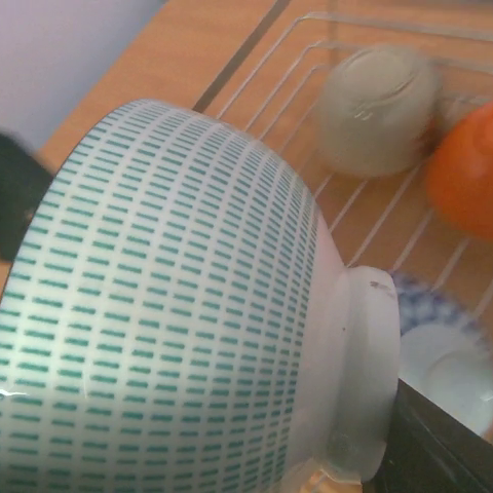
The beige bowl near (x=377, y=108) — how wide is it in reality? roughly 0.090 metres
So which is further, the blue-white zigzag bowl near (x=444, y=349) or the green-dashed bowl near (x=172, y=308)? The blue-white zigzag bowl is further.
